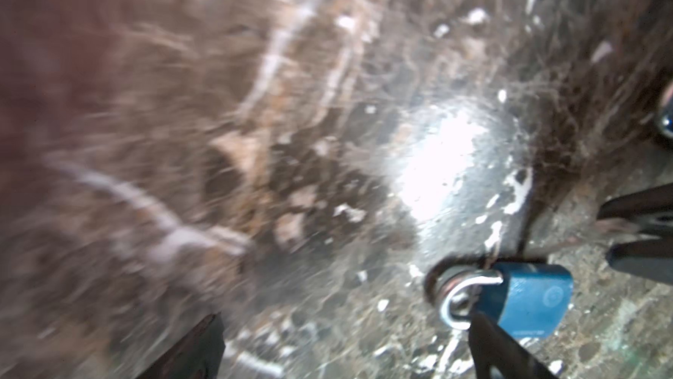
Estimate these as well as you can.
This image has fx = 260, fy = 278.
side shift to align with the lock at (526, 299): right by 0.085 m
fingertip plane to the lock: 0.019 m
